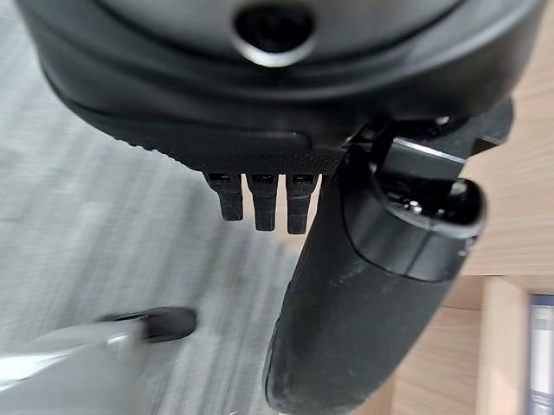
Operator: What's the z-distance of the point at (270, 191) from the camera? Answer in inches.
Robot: 5.2 in
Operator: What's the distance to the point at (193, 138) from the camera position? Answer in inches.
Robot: 2.4 in
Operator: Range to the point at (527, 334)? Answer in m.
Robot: 0.279 m
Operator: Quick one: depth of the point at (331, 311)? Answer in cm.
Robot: 6.5 cm
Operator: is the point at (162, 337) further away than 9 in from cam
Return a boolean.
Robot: True
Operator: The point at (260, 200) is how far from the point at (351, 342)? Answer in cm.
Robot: 9.4 cm
